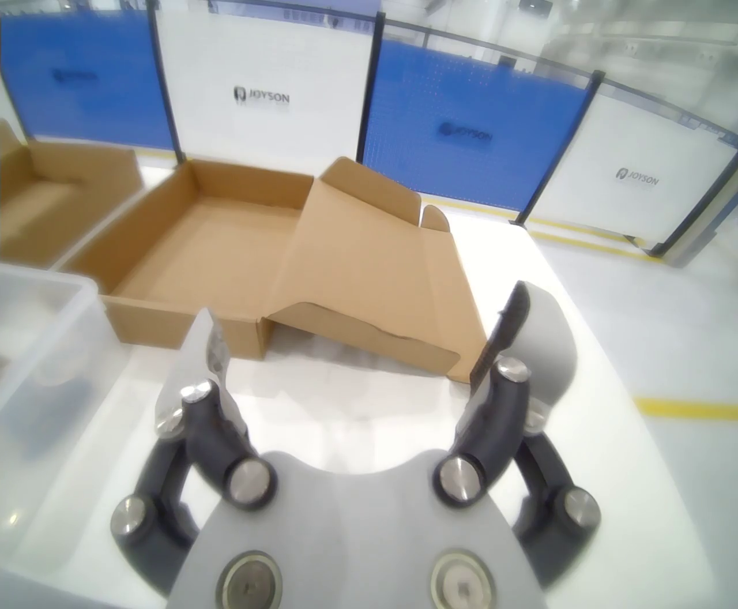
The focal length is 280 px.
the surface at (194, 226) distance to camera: 43.1cm.
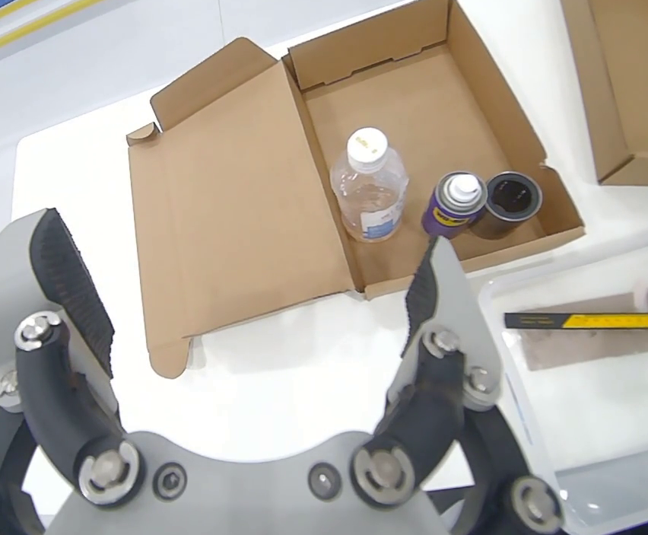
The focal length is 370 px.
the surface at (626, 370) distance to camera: 39.9cm.
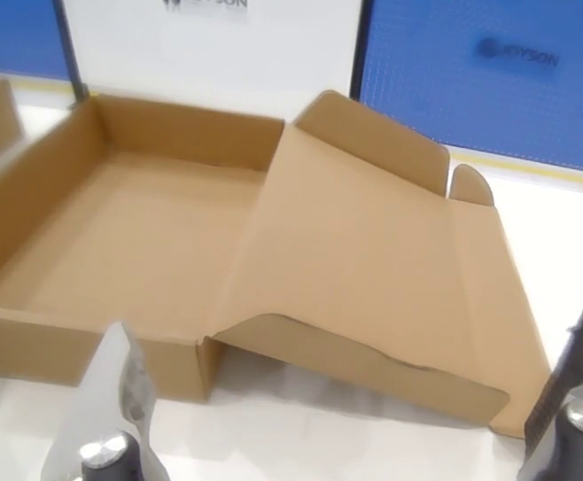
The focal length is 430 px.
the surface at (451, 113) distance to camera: 226.8cm.
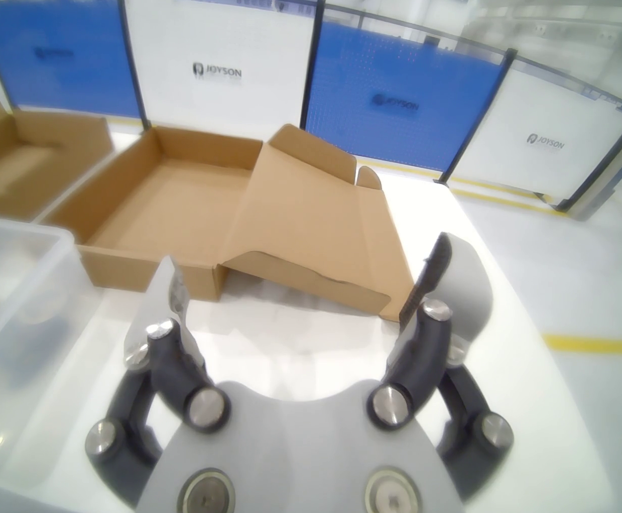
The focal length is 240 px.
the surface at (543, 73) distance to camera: 176.2cm.
